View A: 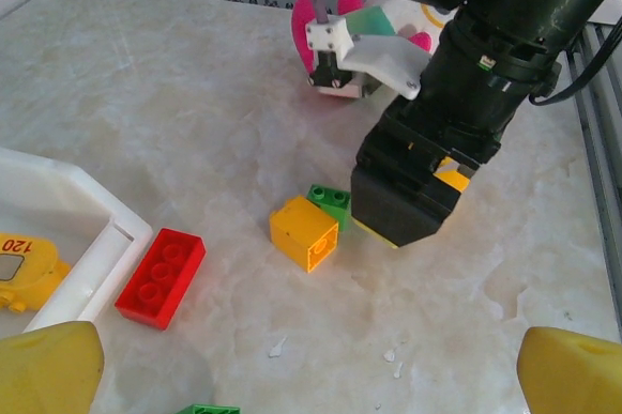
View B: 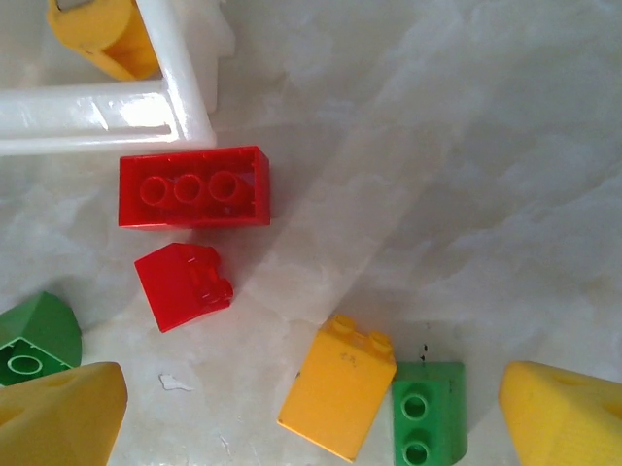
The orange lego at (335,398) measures 1.2 in across.
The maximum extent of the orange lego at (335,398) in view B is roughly 1.7 in.
